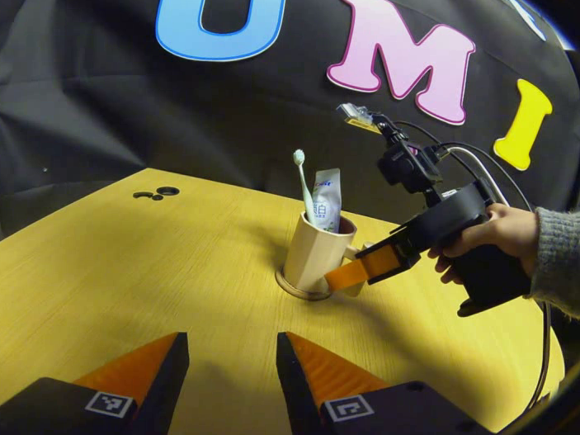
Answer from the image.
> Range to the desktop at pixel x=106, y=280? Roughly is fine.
~259mm
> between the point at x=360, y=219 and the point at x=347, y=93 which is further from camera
The point at x=360, y=219
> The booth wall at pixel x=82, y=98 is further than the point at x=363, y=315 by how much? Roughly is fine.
~115mm
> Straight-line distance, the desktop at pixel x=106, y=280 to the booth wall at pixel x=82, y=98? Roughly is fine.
~552mm
